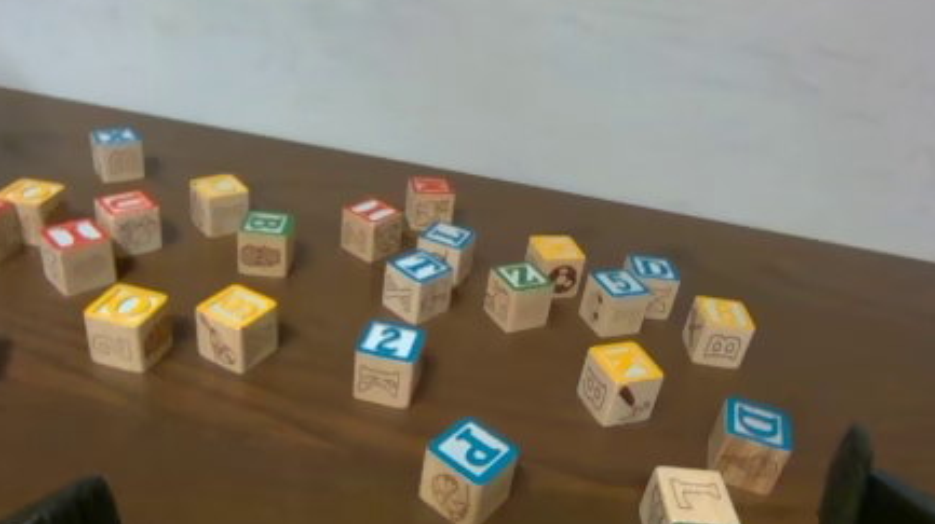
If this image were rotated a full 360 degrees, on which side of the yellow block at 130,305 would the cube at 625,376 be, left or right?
right

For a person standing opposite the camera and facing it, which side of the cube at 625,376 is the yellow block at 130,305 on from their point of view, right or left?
right

